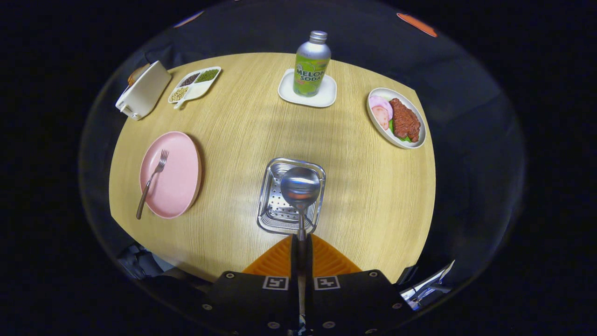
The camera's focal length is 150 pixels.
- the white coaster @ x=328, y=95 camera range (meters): 0.320
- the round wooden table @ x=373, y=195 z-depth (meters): 0.295
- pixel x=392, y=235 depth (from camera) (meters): 0.284
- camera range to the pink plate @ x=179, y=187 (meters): 0.251
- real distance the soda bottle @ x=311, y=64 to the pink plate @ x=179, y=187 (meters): 0.379
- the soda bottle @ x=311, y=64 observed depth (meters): 0.198
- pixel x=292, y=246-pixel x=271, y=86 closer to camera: pixel x=292, y=246
